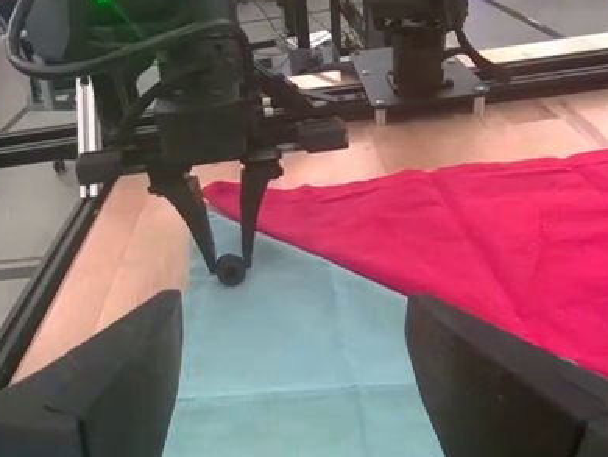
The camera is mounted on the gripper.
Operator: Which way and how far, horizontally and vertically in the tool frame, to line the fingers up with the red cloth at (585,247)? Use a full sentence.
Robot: To line the gripper up with the red cloth at (585,247) in its own frame, it should move 0.216 meters right and 0.072 meters down.
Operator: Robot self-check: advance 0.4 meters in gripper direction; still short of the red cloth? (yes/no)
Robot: no
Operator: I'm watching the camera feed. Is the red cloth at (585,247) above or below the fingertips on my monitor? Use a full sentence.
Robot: The red cloth at (585,247) appears above the fingertips in the picture.
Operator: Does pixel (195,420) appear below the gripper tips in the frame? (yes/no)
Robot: Yes.
